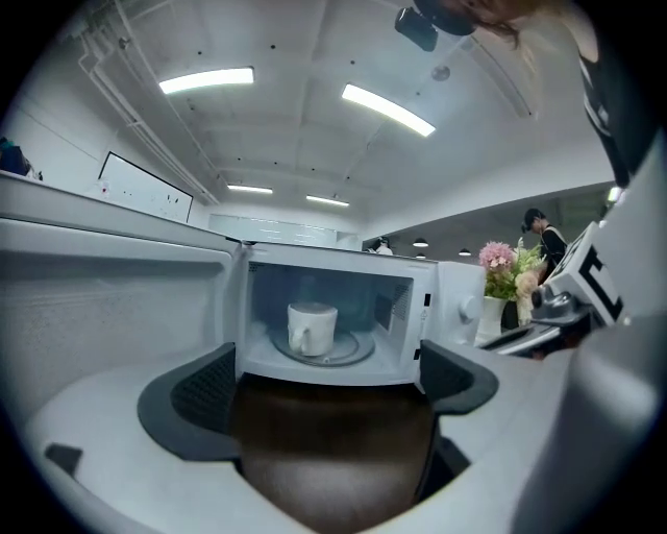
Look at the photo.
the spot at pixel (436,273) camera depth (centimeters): 25
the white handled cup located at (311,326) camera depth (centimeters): 26
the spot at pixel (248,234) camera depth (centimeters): 436
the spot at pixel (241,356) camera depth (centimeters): 23
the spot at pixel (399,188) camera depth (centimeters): 383
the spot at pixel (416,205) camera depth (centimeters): 335
